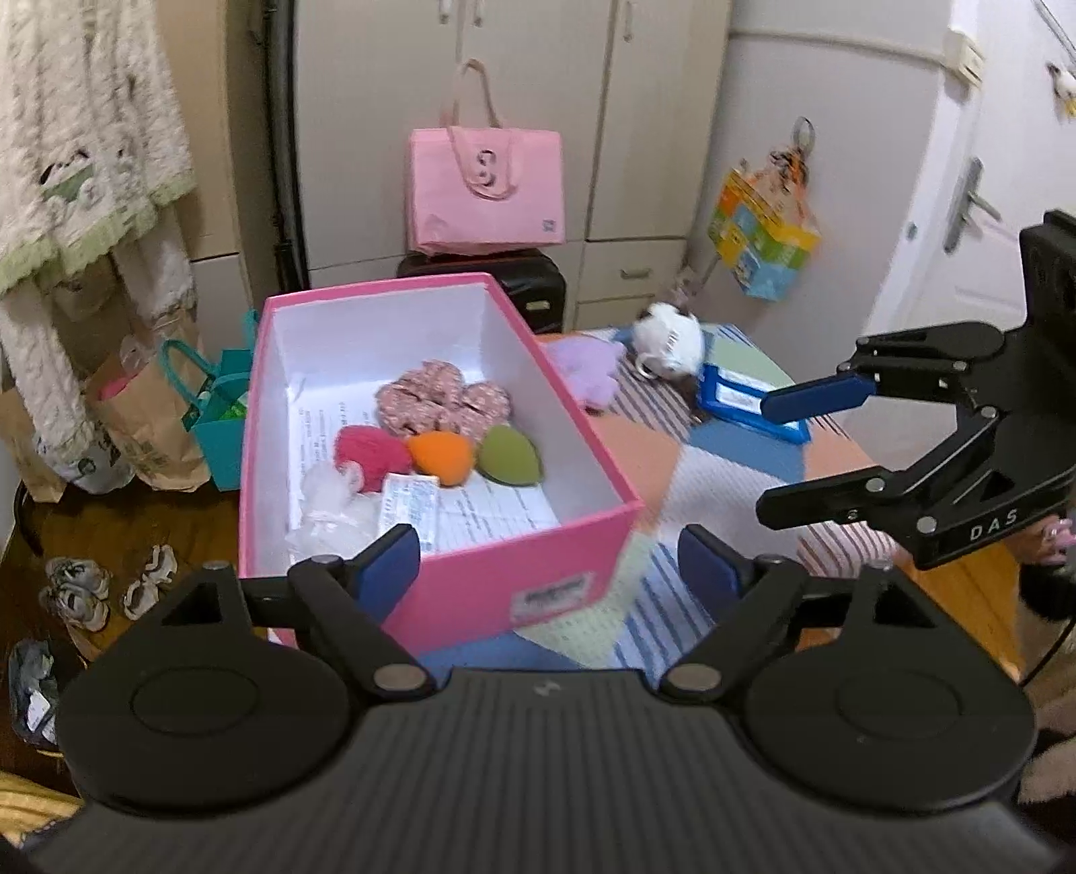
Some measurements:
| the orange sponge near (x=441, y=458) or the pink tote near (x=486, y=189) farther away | the pink tote |
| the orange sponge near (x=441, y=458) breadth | 4.8 cm |
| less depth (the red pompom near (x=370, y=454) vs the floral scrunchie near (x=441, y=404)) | the red pompom |
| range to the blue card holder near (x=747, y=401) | 49.0 cm |
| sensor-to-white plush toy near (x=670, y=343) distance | 49.7 cm |
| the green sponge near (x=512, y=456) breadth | 4.8 cm |
